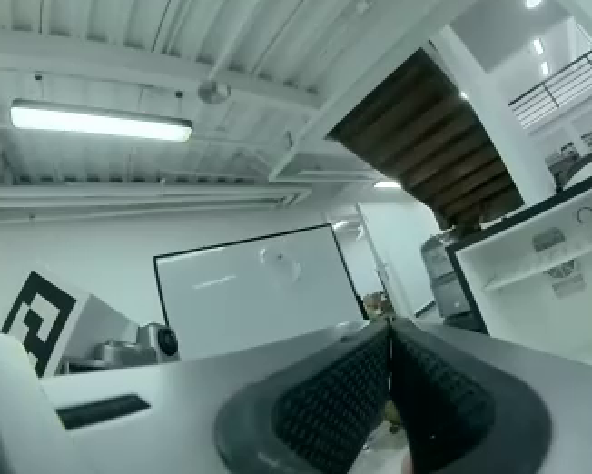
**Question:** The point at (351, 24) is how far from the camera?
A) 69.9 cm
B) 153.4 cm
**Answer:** B)

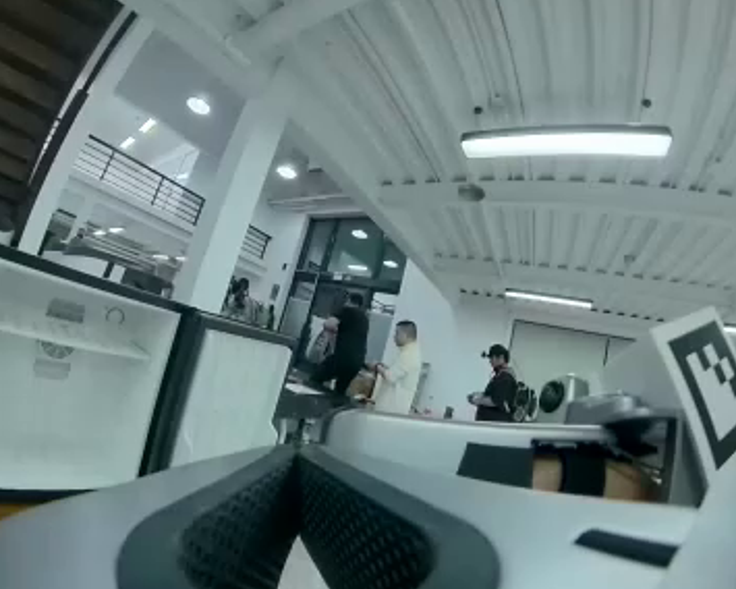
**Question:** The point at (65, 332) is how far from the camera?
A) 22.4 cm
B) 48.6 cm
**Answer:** B)

